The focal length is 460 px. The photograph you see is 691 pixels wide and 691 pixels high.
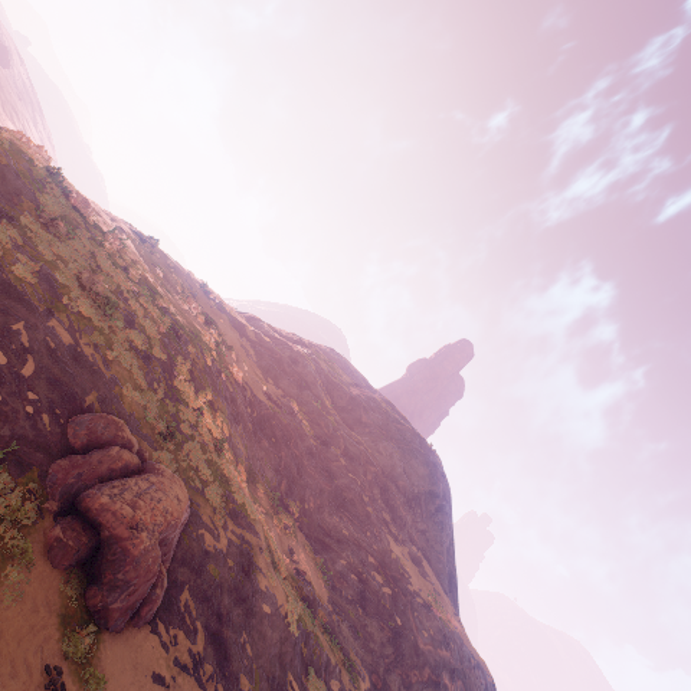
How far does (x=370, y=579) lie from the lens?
29.1m

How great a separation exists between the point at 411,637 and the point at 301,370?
2268 centimetres

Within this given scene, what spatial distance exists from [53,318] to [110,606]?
8.75 m

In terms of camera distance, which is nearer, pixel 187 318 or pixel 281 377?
pixel 187 318

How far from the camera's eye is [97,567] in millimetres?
11910

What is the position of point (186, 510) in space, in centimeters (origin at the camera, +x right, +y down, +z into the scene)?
(-487, 500, 1431)

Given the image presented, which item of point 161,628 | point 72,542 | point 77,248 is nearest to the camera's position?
point 72,542

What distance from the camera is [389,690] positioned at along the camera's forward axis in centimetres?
2413

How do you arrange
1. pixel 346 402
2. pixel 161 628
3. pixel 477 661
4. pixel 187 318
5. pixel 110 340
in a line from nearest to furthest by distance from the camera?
pixel 161 628
pixel 110 340
pixel 187 318
pixel 477 661
pixel 346 402

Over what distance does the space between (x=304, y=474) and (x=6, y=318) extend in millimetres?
22078

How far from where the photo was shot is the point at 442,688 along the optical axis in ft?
90.5

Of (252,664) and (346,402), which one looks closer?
(252,664)

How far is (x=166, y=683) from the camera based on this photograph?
41.0ft

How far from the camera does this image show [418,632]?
28537 mm

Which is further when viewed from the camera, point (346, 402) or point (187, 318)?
point (346, 402)

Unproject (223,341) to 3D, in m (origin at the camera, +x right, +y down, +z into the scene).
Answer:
(-8.66, -0.30, 32.65)

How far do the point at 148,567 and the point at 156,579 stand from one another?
104cm

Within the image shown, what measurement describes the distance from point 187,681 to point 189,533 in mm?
4188

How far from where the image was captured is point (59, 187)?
66.8 feet

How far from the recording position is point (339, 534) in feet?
99.1

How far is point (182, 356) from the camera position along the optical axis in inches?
900

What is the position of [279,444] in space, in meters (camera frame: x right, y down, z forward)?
(-4.48, 6.62, 31.51)

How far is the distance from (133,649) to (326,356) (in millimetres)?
49077
